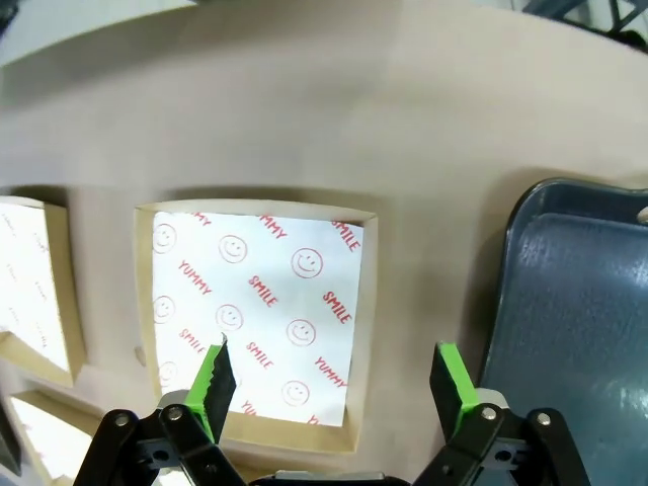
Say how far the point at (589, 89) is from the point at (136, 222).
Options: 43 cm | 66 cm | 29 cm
29 cm
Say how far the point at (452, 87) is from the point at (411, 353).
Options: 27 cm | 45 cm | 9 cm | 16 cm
16 cm
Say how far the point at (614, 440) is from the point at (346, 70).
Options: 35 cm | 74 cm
35 cm
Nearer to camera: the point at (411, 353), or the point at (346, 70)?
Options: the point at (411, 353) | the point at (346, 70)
the point at (346, 70)
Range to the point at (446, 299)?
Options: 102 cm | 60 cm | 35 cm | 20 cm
20 cm
